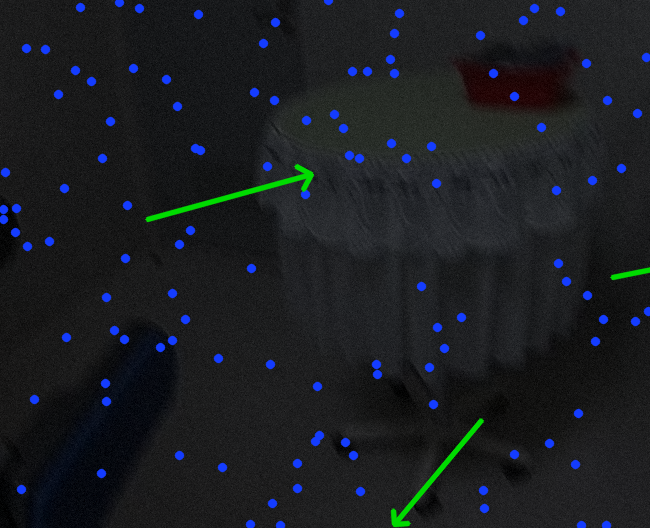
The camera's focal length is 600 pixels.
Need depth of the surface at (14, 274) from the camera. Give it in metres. 1.97
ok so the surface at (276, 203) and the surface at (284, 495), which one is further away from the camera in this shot surface at (284, 495)
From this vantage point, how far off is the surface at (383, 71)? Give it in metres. 1.82
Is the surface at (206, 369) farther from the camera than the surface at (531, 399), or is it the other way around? surface at (206, 369)
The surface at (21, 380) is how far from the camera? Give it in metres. 1.81
